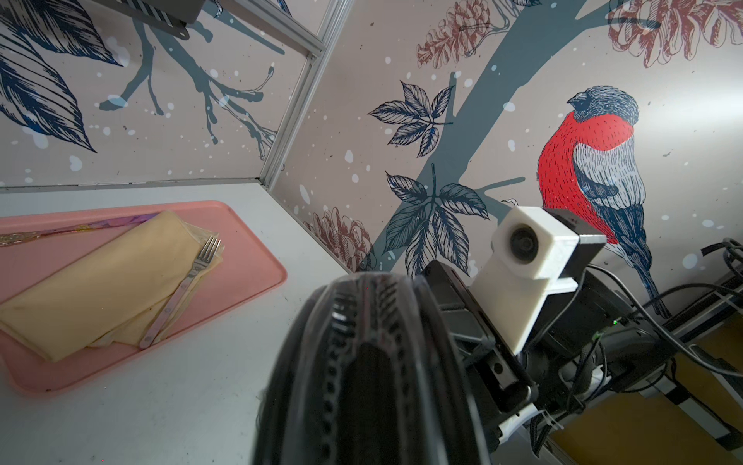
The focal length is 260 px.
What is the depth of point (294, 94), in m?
0.78
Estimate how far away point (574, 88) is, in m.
0.52
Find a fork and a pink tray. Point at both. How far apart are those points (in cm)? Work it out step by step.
Fork: at (210, 247), depth ≈ 51.1 cm
Pink tray: at (251, 272), depth ≈ 54.7 cm
Gap across the image ≈ 8.2 cm
Depth gap = 54.7 - 51.1 = 3.6 cm
Total distance = sqrt(gap across the image^2 + depth gap^2) = sqrt(8.2^2 + 3.6^2) = 9.0 cm
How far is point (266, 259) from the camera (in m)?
0.60
